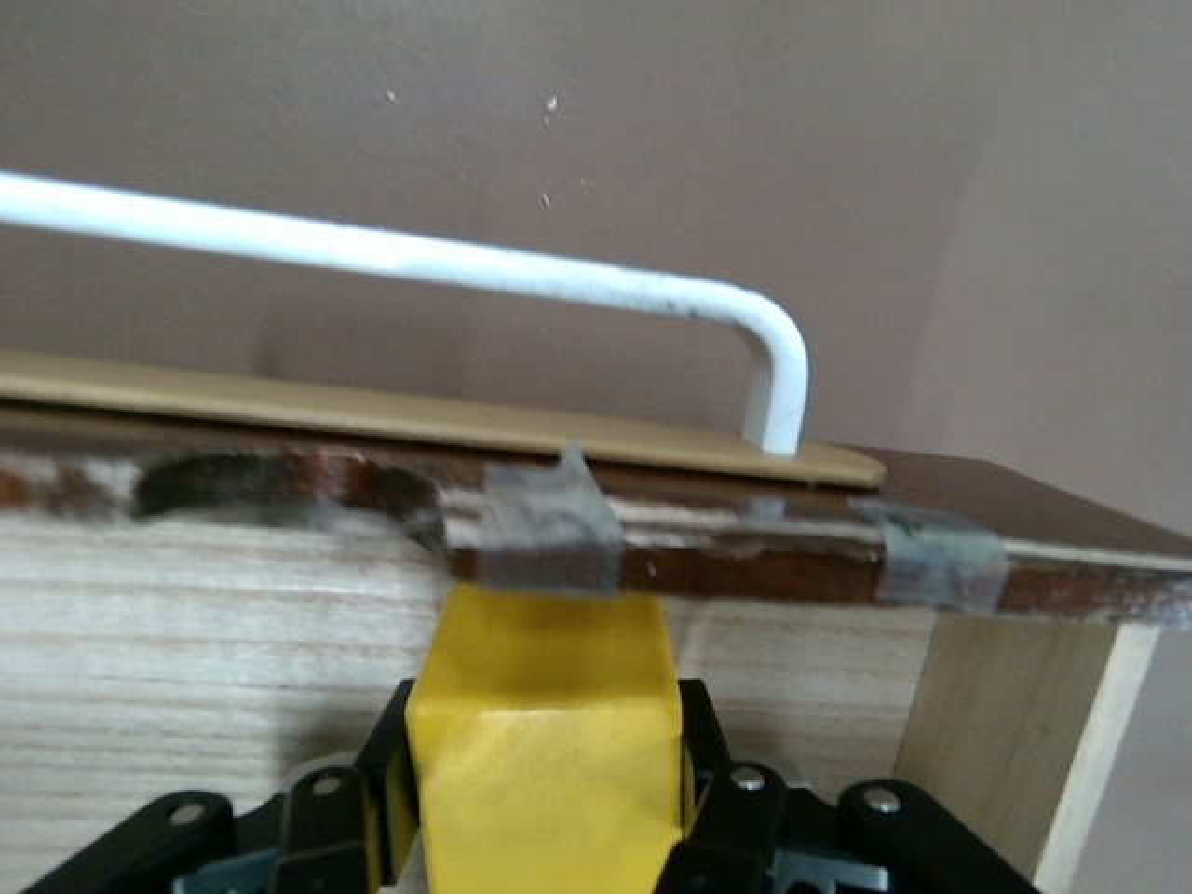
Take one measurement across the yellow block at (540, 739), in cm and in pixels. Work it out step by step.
Physical span ≈ 4.6 cm
Edge pixels: (408, 739), (680, 739)
Span in the image = 680 - 408 = 272 px
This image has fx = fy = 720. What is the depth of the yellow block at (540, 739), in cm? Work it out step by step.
Depth = focal length * physical span / span in the image = 720 * 4.6 / 272 = 12.2 cm
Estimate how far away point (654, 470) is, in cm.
11.8
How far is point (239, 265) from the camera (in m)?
0.251
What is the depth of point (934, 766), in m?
0.192
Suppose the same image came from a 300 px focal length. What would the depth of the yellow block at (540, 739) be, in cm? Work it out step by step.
Depth = focal length * physical span / span in the image = 300 * 4.6 / 272 = 5.1 cm
